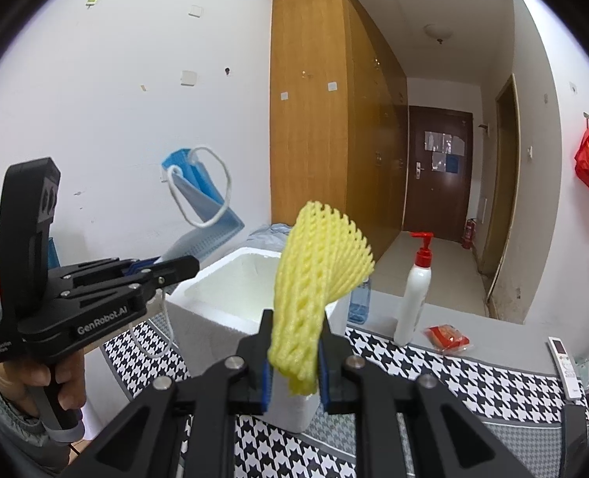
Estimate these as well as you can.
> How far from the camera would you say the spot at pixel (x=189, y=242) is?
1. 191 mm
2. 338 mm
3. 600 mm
1
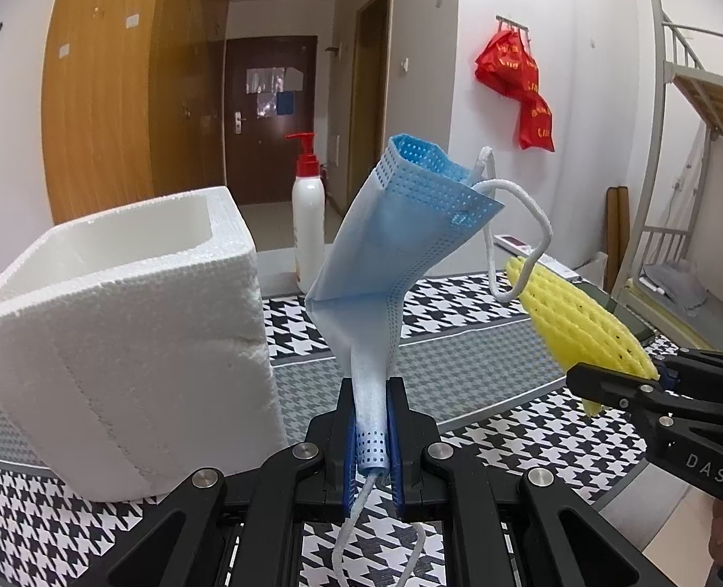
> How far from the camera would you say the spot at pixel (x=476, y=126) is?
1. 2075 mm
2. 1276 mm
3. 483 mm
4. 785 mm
2
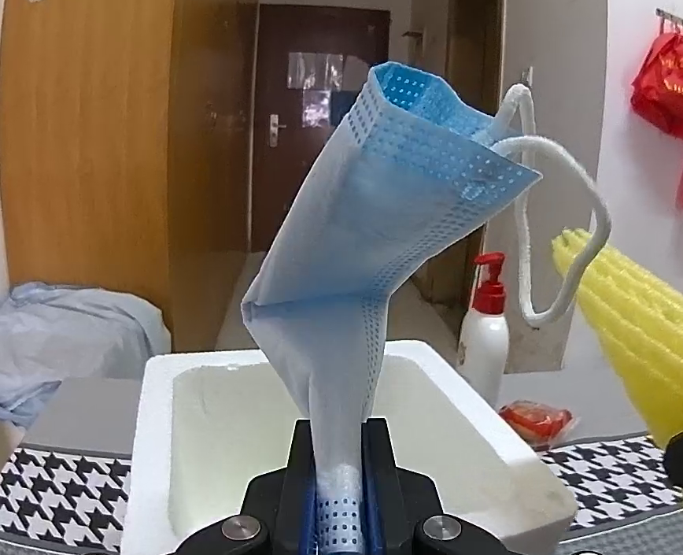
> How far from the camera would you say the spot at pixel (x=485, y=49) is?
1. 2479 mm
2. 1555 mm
1
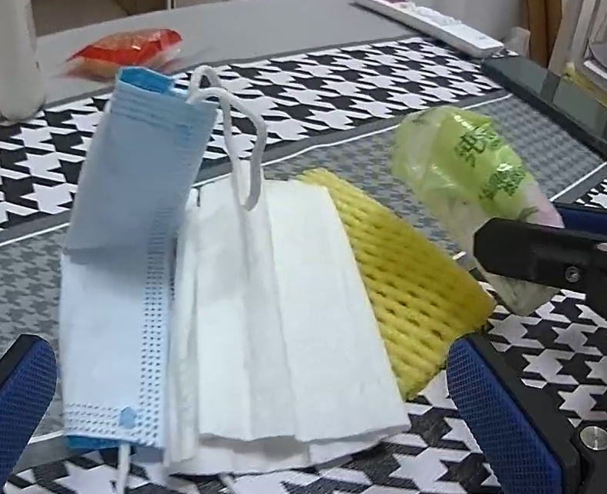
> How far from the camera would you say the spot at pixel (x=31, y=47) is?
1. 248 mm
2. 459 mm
1
